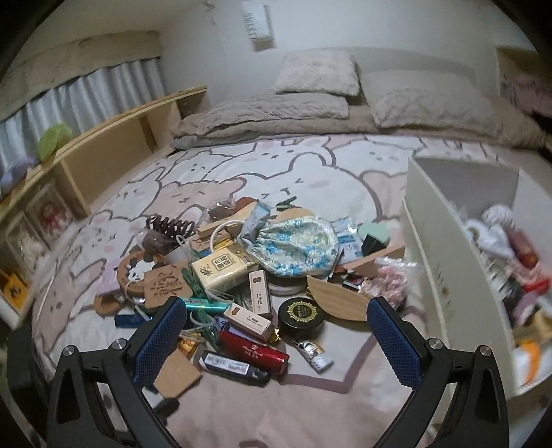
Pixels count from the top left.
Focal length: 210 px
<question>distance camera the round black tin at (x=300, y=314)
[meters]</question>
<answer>0.210 m.</answer>
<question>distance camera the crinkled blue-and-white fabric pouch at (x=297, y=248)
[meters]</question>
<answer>0.261 m.</answer>
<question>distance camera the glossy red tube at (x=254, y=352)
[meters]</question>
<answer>0.191 m.</answer>
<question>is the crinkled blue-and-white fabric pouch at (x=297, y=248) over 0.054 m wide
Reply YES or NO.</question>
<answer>YES.</answer>
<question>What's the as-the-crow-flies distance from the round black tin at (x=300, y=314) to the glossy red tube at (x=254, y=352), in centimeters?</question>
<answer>6.2 cm.</answer>
